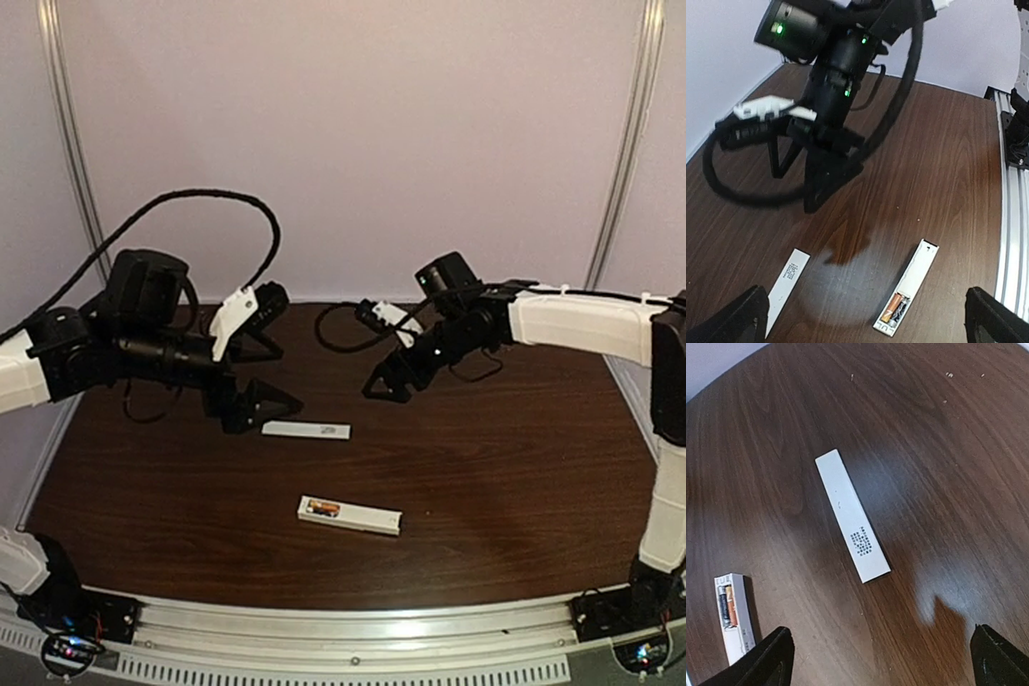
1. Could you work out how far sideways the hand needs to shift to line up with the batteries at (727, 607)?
Seen from the wrist camera, the batteries at (727, 607) are offset from the fingertips by 16.6 cm to the left.
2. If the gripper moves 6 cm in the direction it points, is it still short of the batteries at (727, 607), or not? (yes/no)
yes
